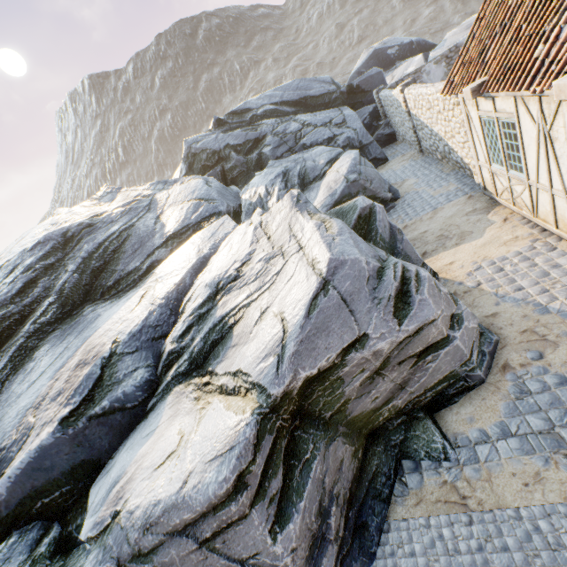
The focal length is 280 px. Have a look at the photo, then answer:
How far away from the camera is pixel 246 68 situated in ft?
243

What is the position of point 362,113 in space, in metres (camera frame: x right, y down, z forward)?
(5.34, -11.42, 19.08)

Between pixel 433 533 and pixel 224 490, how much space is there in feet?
8.87

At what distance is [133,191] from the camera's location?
14742 mm

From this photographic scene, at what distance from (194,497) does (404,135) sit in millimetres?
18824

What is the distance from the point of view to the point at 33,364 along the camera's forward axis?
7.93 m

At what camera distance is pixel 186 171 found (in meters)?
20.0

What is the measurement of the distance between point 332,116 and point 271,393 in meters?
18.2

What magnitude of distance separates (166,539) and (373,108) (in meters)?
22.6

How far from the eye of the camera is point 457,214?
27.6ft

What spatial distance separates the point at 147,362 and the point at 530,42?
934 cm

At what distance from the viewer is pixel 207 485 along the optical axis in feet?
9.73

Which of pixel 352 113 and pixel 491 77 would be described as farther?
pixel 352 113

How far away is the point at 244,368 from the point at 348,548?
2591 millimetres

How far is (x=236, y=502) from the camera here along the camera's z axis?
9.69ft

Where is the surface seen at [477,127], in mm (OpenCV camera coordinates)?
(4917, -3954, 7168)

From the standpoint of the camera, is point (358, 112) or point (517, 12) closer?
point (517, 12)

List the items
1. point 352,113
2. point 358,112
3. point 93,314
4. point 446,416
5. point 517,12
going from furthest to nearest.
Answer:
point 358,112 → point 352,113 → point 93,314 → point 517,12 → point 446,416

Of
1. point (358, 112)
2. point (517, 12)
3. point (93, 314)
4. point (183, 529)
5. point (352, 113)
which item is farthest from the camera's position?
point (358, 112)

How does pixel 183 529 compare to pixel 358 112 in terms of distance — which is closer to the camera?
pixel 183 529

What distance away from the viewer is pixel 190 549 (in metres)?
3.13

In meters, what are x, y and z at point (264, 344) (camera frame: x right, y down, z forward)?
(-0.27, 0.84, 3.95)

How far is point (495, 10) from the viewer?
21.1 ft
